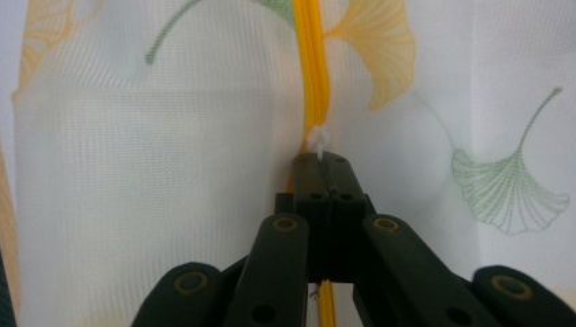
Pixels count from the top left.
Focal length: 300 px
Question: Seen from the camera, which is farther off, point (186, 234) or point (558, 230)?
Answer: point (558, 230)

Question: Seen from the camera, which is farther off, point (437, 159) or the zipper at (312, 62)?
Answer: point (437, 159)

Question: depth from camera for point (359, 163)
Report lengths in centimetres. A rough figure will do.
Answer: 12

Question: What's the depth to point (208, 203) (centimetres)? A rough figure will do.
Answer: 11

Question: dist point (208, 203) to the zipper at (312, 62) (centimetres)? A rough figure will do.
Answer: 6

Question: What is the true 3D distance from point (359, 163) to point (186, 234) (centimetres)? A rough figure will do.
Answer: 7

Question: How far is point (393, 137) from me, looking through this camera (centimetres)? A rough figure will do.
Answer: 12

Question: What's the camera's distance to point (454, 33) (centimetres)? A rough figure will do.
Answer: 13

